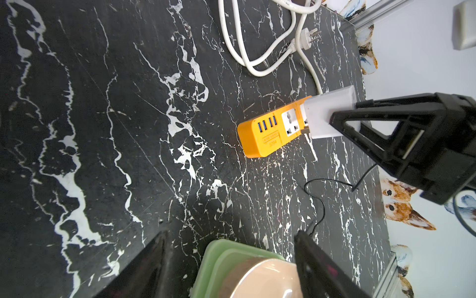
How far past the fingertips, in the pointing direction, is the white charger block at (x=336, y=100)?
4.9 in
In this image, how far are the gripper's fingertips from the orange power strip?
6.0 in
What horizontal-and-vertical displacement aligns the gripper with the white charger block at (x=336, y=100)?
4.6 in right, then 1.8 in up
